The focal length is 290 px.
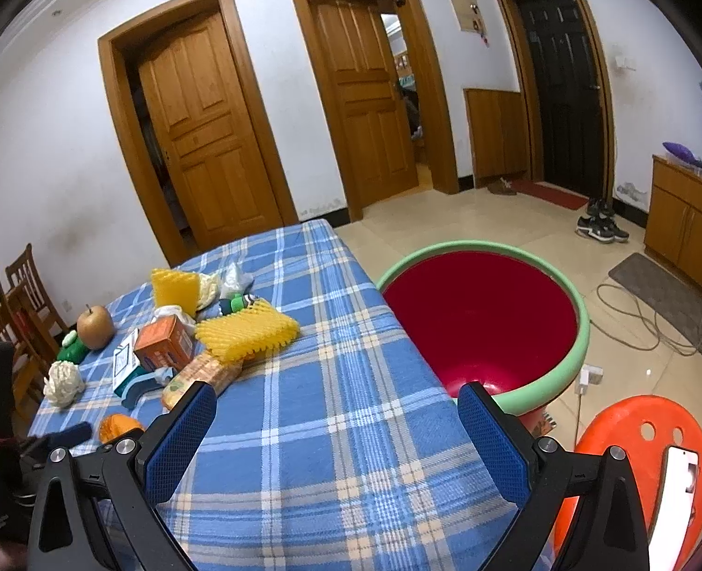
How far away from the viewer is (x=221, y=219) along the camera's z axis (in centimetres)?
206.6

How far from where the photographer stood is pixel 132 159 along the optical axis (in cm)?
133.1

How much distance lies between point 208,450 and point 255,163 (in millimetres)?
2036

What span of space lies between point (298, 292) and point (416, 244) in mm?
1350

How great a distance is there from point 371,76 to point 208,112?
129.9 cm

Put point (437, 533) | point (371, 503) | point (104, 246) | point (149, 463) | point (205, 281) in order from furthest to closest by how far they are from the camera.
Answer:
1. point (104, 246)
2. point (205, 281)
3. point (371, 503)
4. point (437, 533)
5. point (149, 463)

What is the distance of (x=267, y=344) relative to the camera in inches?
9.15

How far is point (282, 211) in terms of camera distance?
1.96 meters

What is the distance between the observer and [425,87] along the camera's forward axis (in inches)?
72.18

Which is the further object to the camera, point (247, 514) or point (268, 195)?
point (268, 195)

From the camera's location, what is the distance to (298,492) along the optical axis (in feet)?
0.44

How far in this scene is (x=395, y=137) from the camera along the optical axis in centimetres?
226.4

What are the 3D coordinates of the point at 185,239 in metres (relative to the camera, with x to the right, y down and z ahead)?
(-1.470, -0.429, 2.243)

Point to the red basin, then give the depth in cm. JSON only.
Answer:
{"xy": [485, 317], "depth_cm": 39.1}

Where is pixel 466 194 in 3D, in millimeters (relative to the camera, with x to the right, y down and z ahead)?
(958, -762, 2170)

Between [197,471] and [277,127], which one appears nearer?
[197,471]

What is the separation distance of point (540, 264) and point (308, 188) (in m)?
1.77

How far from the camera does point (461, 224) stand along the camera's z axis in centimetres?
170.0
